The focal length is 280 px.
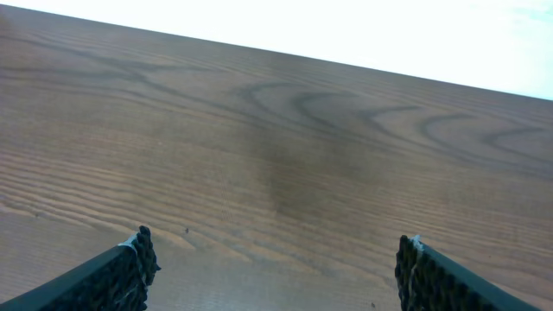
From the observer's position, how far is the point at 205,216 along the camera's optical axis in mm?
372

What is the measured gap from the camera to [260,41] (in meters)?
0.486

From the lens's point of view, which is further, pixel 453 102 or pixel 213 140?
pixel 453 102

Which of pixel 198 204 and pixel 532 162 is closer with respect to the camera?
pixel 198 204

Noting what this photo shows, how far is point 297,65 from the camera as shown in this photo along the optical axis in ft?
1.603

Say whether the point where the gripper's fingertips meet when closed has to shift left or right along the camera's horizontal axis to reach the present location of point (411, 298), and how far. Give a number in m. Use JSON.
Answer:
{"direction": "right", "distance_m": 0.046}

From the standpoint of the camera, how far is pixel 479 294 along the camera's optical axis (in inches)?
2.52

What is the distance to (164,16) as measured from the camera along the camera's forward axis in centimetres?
47.8

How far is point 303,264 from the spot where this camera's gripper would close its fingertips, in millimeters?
279

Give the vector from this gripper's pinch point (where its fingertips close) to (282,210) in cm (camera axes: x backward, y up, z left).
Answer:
(-28.5, -4.0, -0.7)

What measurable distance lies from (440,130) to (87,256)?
53.2 cm

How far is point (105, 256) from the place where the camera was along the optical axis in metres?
0.078

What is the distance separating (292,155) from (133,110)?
25.7cm

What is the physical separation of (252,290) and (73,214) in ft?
0.837

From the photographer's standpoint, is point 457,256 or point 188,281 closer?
point 188,281

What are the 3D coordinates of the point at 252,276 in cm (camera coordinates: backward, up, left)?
(-34.5, -14.8, 3.2)

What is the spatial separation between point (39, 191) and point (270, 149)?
31.9cm

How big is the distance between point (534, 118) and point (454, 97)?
0.442 ft

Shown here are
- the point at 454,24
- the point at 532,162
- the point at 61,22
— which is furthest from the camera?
the point at 61,22

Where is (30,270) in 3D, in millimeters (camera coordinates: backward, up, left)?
(-335, -139, 299)

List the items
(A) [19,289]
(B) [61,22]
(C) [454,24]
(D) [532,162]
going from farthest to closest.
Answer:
(B) [61,22], (D) [532,162], (C) [454,24], (A) [19,289]

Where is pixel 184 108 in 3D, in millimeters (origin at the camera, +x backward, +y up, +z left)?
(-441, 74, 148)

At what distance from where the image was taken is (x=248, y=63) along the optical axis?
1.593 feet

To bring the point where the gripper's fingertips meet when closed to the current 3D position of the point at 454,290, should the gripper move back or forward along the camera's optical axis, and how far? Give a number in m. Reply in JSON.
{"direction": "back", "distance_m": 0.023}

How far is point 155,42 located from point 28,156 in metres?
0.264

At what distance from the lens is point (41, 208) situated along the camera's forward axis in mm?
366

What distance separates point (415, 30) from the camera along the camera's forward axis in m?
0.412
